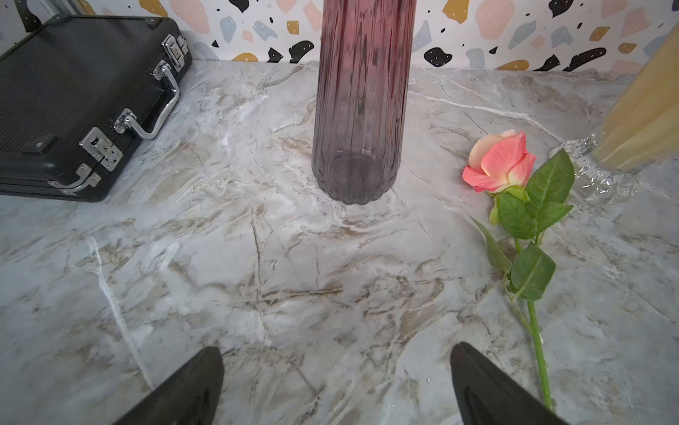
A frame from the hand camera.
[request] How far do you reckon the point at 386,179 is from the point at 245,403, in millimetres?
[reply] Estimated: 229 mm.
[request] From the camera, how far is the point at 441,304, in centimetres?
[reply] Around 22.8 cm.
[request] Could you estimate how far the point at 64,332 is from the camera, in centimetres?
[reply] About 21.9 cm.
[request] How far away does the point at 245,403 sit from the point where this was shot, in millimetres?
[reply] Roughly 193 mm.
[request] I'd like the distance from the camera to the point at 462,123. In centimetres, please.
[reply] Around 34.7 cm.
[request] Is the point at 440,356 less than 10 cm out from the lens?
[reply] No
